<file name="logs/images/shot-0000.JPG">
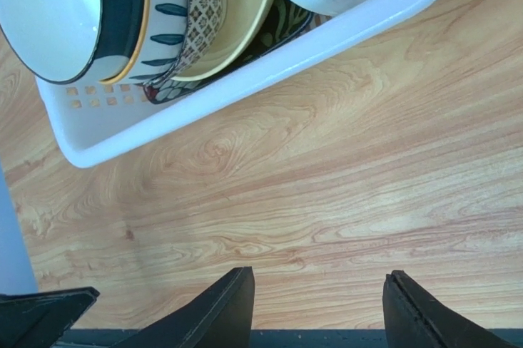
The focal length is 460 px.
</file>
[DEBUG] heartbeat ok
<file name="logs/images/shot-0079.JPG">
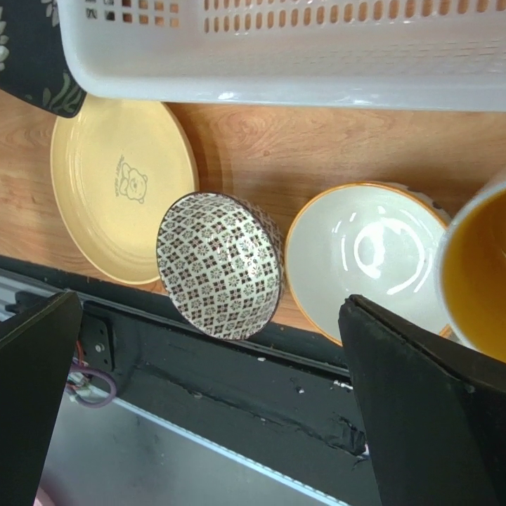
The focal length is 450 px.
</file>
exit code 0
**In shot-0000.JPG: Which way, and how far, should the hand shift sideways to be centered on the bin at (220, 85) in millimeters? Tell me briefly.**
48 millimetres to the left, roughly.

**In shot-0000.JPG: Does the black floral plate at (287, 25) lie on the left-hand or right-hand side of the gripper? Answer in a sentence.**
Pretty sure it's left.

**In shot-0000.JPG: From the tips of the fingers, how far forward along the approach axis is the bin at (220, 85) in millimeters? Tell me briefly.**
Close to 116 millimetres.

